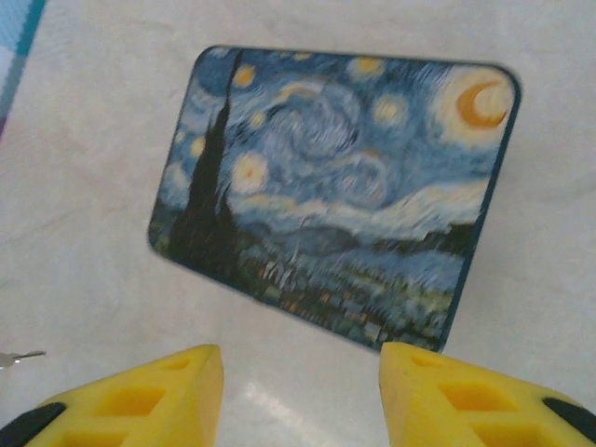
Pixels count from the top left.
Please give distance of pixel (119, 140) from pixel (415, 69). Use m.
Roughly 0.296 m
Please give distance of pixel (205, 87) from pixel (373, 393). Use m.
Roughly 0.211 m
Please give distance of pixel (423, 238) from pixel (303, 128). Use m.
Roughly 0.078 m
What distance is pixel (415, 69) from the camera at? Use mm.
Roughly 159 mm
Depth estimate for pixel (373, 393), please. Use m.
Roughly 0.227 m
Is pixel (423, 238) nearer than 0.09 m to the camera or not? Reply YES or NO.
NO
